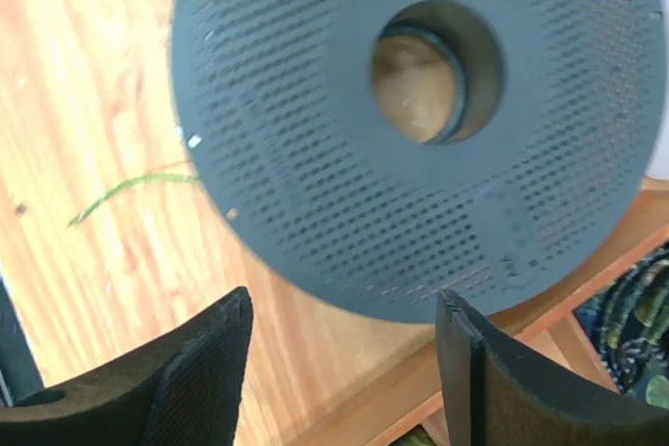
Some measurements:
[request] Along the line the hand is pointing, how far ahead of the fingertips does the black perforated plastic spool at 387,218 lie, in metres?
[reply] 0.06 metres
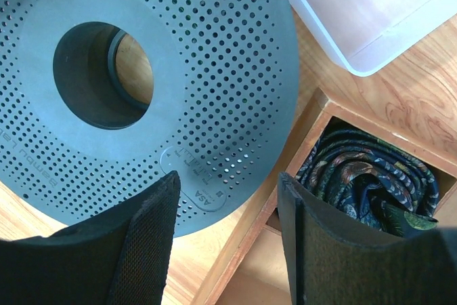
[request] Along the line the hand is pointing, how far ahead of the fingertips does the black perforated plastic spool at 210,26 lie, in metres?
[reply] 0.05 metres
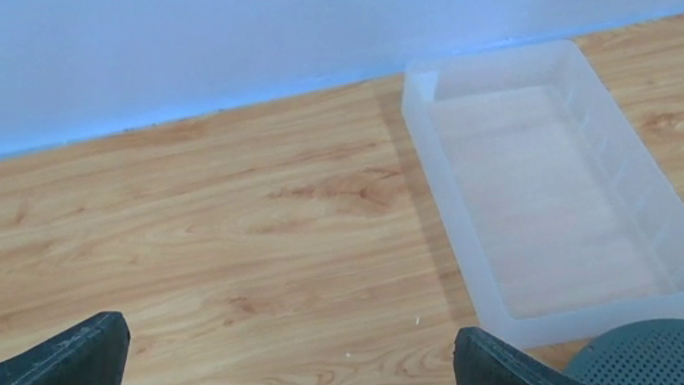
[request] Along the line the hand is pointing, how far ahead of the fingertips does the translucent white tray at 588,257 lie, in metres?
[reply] 0.24 metres
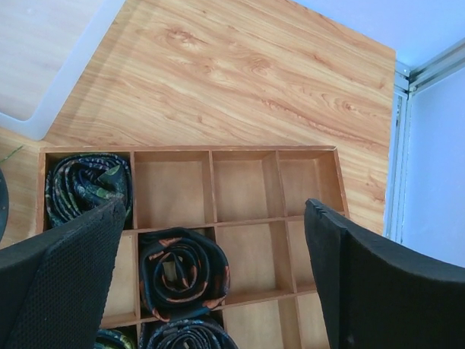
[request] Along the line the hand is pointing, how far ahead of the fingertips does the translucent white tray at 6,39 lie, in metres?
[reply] 0.27 metres
